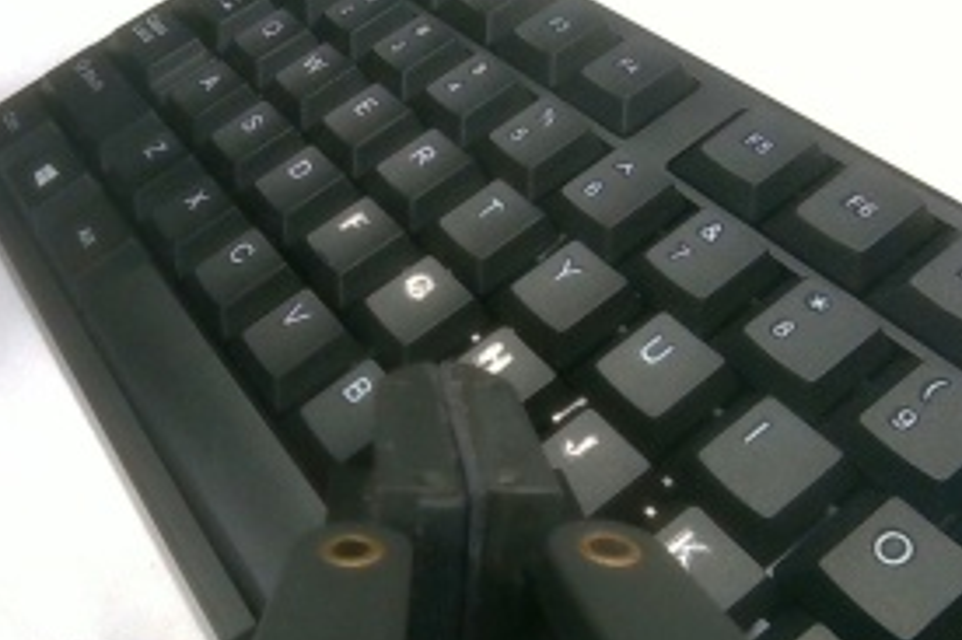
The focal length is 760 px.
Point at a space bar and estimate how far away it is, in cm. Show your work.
Pixel: (250, 494)
Edges: (159, 448), (243, 396)
Size in the image = √((243 - 159)² + (448 - 396)²) = 99 px
Actual size ≈ 1.6 cm
Distance from the camera = focal length · actual size / size in the image = 760 · 1.6 / 99 = 12.3 cm
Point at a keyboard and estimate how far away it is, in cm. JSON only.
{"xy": [379, 166], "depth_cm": 14.1}
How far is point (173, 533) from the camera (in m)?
0.119
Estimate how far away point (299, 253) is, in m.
0.139
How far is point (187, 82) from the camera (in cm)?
16.7
